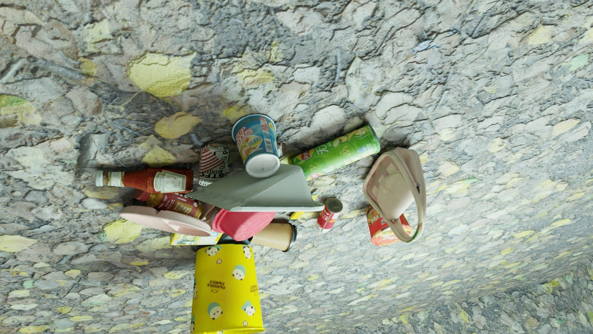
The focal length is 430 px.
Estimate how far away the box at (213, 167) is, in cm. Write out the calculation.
Opposite edges: (210, 143), (210, 183)
True size across the view ≈ 9.3 cm
Size in the image = 183 − 143 = 40 px
Depth = focal length × true size ÷ size in the image = 430 × 9.3 ÷ 40 = 100.0 cm
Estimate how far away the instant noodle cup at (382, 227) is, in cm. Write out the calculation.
Opposite edges: (368, 227), (412, 227)
True size across the view ≈ 14.1 cm
Size in the image = 412 − 368 = 44 px
Depth = focal length × true size ÷ size in the image = 430 × 14.1 ÷ 44 = 137.8 cm
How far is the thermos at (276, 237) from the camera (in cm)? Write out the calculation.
Opposite edges: (254, 235), (292, 245)
True size across the view ≈ 12.1 cm
Size in the image = √((292 − 254)² + (245 − 235)²) = 39 px
Depth = focal length × true size ÷ size in the image = 430 × 12.1 ÷ 39 = 133.4 cm
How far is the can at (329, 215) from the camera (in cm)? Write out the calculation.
Opposite edges: (337, 198), (320, 231)
True size across the view ≈ 11.2 cm
Size in the image = √((337 − 320)² + (231 − 198)²) = 37 px
Depth = focal length × true size ÷ size in the image = 430 × 11.2 ÷ 37 = 130.2 cm
